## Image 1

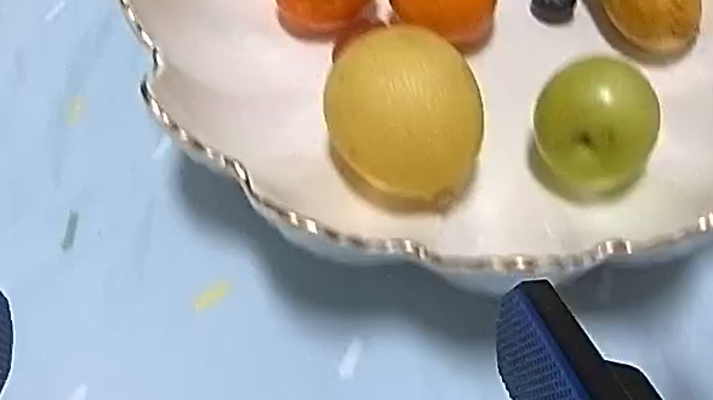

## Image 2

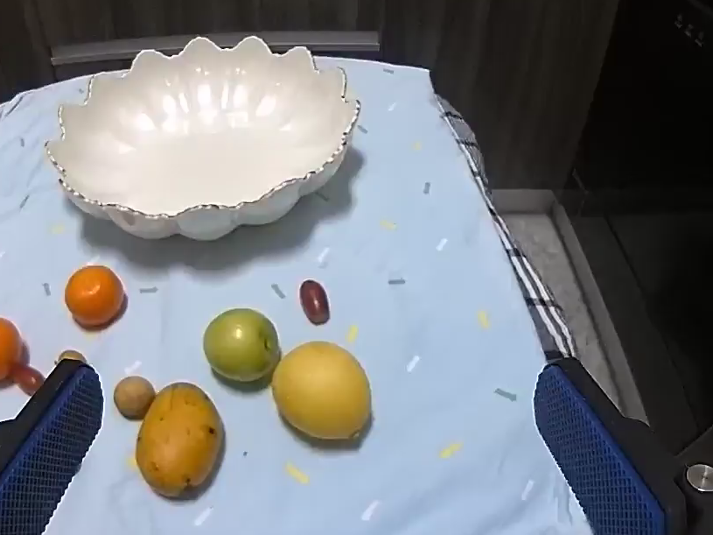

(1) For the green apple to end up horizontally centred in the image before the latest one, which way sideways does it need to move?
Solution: left
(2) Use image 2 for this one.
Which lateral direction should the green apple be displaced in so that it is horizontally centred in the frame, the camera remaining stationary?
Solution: right
